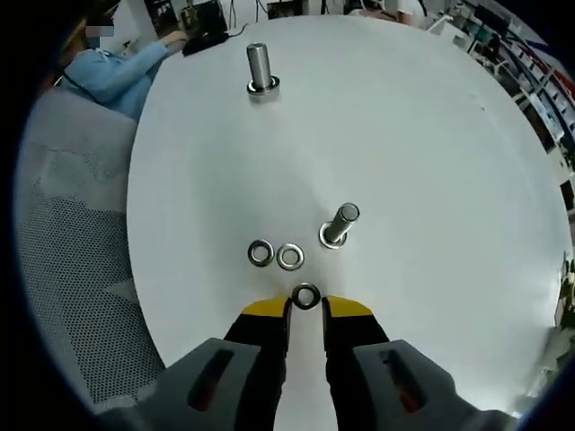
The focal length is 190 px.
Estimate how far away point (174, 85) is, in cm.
21.3
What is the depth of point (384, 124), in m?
0.167
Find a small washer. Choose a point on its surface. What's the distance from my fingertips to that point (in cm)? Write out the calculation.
Where the fingertips would meet: pixel (315, 291), depth ≈ 12.8 cm
Small washer: pixel (288, 247), depth ≈ 13.4 cm
Forward = object depth - fingertip depth = 13.4 - 12.8 = 0.6 cm
Right of the fingertips ≈ -1.9 cm
Down from the fingertips ≈ -3.2 cm
Distance = √(forward² + right² + down²) = √(0.6² + (-1.9)² + (-3.2)²) = 3.8 cm
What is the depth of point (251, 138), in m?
0.164
